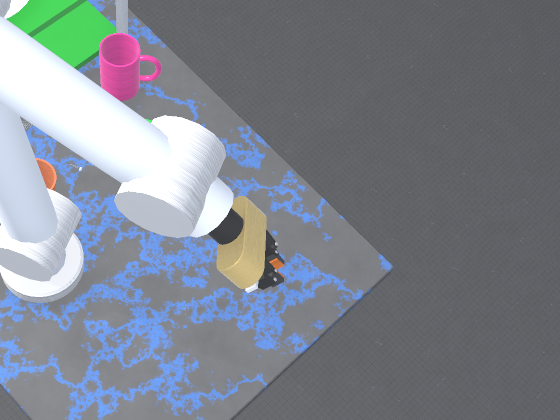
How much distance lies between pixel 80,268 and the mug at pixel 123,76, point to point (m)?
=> About 0.34 m apart.
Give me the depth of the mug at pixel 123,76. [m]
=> Estimated at 1.58 m.
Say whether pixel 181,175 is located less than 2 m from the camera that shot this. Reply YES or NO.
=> YES
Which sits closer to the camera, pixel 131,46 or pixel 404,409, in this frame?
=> Pixel 131,46 is closest.
